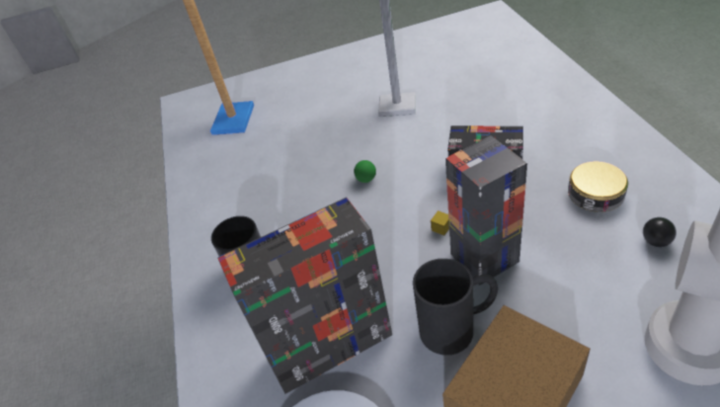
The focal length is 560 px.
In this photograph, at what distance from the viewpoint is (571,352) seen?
2.080 ft

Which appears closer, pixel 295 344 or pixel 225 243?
pixel 295 344

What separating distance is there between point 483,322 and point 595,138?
42.8cm

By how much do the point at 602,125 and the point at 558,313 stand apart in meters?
0.41

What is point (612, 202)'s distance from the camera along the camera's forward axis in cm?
83.5

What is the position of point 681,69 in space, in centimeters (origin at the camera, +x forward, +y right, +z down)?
(240.0, 139.3, -57.9)

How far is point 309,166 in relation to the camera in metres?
1.03

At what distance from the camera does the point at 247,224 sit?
0.85 meters

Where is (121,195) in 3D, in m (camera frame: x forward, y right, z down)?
(2.363, -1.003, -0.036)

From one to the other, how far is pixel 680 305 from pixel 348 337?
15.30 inches

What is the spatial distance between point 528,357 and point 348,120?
62.8 cm

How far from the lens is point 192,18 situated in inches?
39.52

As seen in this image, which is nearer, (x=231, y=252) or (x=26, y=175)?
(x=231, y=252)

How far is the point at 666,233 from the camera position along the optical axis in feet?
2.51

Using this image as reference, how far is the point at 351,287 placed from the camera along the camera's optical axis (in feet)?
2.14

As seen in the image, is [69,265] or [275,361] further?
[69,265]

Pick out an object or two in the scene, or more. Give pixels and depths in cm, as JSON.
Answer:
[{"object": "block", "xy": [440, 223], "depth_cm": 85.4}, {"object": "can", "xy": [598, 187], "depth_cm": 84.4}, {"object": "box", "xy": [311, 292], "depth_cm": 62.4}, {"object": "ball", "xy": [659, 231], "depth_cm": 76.7}]

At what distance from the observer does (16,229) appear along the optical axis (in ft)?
7.57
